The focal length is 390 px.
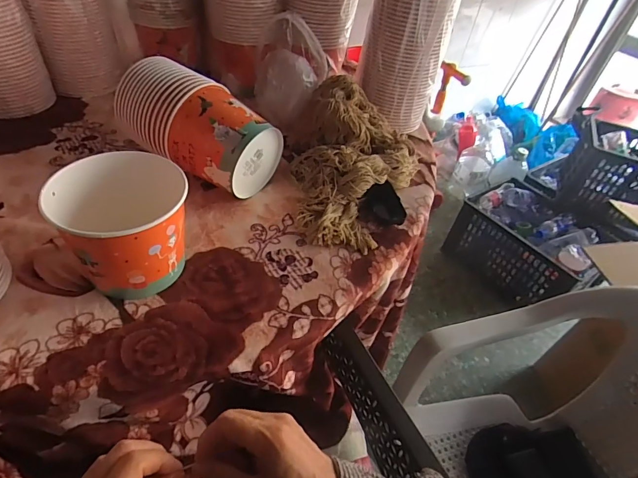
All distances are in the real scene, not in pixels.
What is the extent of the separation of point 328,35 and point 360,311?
0.616 m

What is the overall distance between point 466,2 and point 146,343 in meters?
2.182

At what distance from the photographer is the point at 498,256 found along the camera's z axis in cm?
155.8

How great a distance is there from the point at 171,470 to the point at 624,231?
67.84 inches

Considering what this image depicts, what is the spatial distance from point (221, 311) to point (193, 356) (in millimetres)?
68

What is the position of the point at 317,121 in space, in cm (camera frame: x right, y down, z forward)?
(-0.4, -23.3, 77.3)

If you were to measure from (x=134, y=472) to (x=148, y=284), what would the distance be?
271 millimetres

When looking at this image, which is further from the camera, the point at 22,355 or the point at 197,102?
the point at 197,102

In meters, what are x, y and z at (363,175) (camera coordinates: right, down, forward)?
(0.075, -0.110, 0.677)

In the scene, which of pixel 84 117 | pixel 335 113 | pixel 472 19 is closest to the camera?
pixel 335 113

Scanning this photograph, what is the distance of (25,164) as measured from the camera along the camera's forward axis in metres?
0.677

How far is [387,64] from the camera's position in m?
0.808

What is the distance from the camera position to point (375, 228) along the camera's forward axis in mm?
662

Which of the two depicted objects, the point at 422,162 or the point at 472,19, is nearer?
the point at 422,162

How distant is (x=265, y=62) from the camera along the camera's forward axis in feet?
2.806

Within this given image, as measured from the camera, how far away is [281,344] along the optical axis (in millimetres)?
507

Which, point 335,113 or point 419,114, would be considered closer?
point 335,113

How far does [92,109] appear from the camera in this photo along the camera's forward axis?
846 millimetres

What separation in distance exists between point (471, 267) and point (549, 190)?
0.441 metres

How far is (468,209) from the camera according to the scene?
5.079 feet

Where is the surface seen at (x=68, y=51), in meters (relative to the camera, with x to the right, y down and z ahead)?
(-0.544, -0.406, 0.812)

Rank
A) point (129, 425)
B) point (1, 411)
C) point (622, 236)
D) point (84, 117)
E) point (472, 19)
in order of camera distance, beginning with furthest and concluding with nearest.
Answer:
1. point (472, 19)
2. point (622, 236)
3. point (84, 117)
4. point (129, 425)
5. point (1, 411)

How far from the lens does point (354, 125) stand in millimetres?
733
